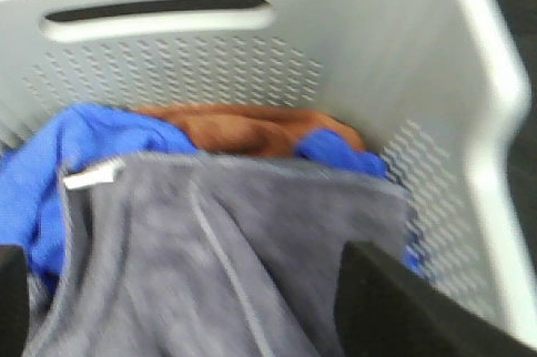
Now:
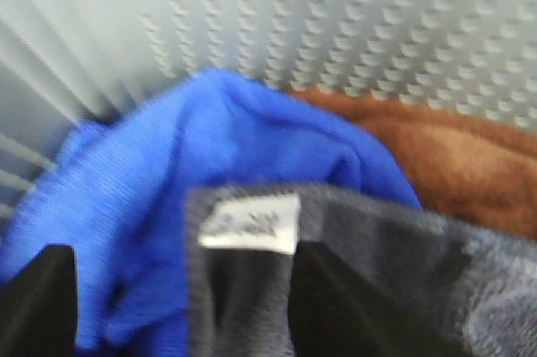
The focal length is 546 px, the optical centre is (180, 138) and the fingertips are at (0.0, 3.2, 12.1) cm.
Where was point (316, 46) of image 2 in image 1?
[124, 79]
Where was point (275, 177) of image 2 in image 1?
[114, 154]
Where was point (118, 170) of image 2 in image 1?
[26, 168]
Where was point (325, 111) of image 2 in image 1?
[147, 116]
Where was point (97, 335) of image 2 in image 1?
[26, 256]
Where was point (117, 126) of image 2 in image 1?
[22, 147]
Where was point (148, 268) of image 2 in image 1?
[50, 218]
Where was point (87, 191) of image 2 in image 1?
[9, 182]
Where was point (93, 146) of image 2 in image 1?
[10, 159]
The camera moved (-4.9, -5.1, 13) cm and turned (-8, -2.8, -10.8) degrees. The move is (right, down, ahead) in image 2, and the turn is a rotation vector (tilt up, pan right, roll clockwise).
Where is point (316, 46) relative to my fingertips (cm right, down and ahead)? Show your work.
Match in image 1: (124, 79)
Lens distortion: small
With the camera's turn undone = (124, 79) rotated by (8, 2.8, 10.8) degrees = (169, -6)
Parallax in x = 169 - 316 = -147 px
Pixels from centre = 169 - 180 = -11 px
Depth = (focal length × move right - pixels from centre × move ahead) / parallax = (546 × (-4.9) - (-11) × 13) / (-147) = (-2675.4 - (-143)) / (-147) = -2532.4 / (-147) = 17.2 cm
Right of the camera = (x - centre x) × depth / focal length = (316 - 180) × 17.2 / 546 = 4.3 cm
Down from the camera = (y - centre y) × depth / focal length = (46 - 138) × 17.2 / 546 = -2.9 cm
From the fingertips = (right, down, depth) - fingertips = (4.3, -2.9, 17.2) - (0.0, 3.2, 12.1) = (4.3, -6.1, 5.1) cm
If I closed now, would that point be between the fingertips? no
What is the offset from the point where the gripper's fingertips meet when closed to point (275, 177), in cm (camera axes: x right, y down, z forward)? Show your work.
Match in image 1: (114, 154)
Lens distortion: small
With the camera's turn undone = (114, 154) rotated by (8, 2.8, 10.8) degrees = (146, 68)
Parallax in x = 146 - 275 = -129 px
Pixels from centre = 146 - 180 = -34 px
Depth = (focal length × move right - pixels from centre × move ahead) / parallax = (546 × (-4.9) - (-34) × 13) / (-129) = (-2675.4 - (-442)) / (-129) = -2233.4 / (-129) = 17.3 cm
Right of the camera = (x - centre x) × depth / focal length = (275 - 180) × 17.3 / 546 = 3.0 cm
Down from the camera = (y - centre y) × depth / focal length = (177 - 138) × 17.3 / 546 = 1.2 cm
From the fingertips = (right, down, depth) - fingertips = (3.0, 1.2, 17.3) - (0.0, 3.2, 12.1) = (3.0, -2.0, 5.2) cm
If I closed now, would that point be between the fingertips? no
